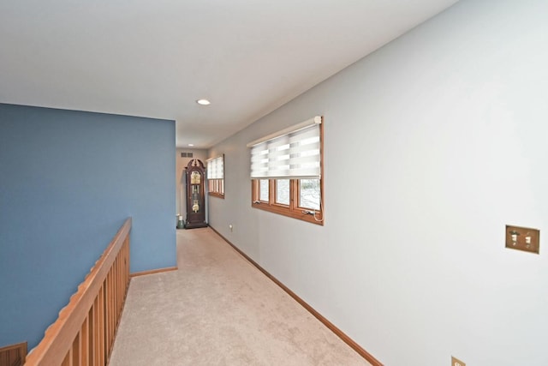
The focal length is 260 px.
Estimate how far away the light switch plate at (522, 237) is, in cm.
115.0
